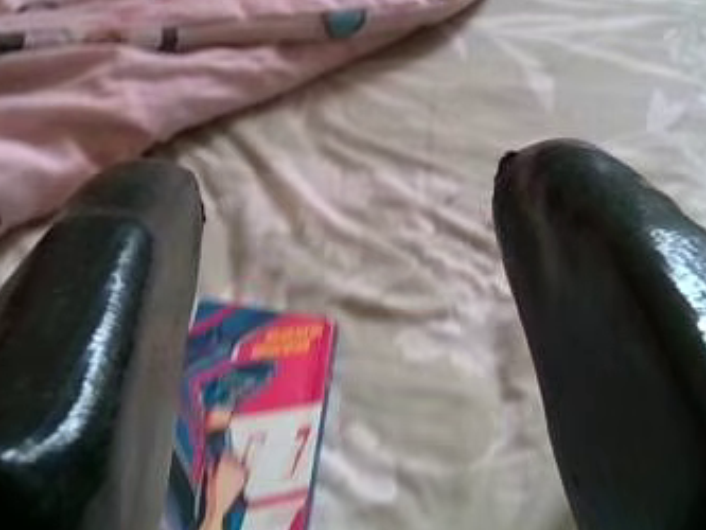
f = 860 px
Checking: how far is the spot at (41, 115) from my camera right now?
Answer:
0.483 m.
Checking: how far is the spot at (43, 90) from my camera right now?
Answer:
0.497 m.
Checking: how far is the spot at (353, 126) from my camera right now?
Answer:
0.572 m.
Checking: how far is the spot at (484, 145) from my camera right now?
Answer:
0.573 m.
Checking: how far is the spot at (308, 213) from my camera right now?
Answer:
0.510 m.
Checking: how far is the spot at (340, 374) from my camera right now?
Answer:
0.431 m.
